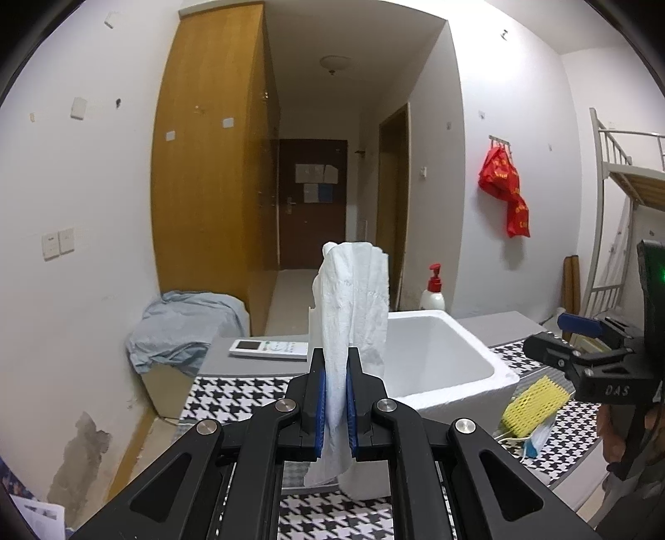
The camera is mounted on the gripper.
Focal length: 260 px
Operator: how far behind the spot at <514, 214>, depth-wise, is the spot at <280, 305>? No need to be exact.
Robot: 1.4 m.
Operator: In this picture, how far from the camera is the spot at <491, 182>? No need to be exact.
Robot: 1.2 m.
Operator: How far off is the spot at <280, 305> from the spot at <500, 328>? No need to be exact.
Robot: 2.3 m.
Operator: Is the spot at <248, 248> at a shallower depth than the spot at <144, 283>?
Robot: No.
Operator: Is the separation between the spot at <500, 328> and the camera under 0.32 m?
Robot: No.
